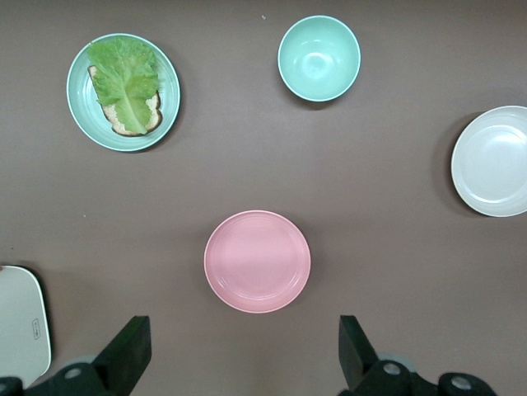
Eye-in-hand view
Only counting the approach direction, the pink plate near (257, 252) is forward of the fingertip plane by 44.0 cm.
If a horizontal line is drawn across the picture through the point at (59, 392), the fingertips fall above it.
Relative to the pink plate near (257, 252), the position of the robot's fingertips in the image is lower.
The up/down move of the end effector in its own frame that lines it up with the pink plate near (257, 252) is 7.3 cm down.
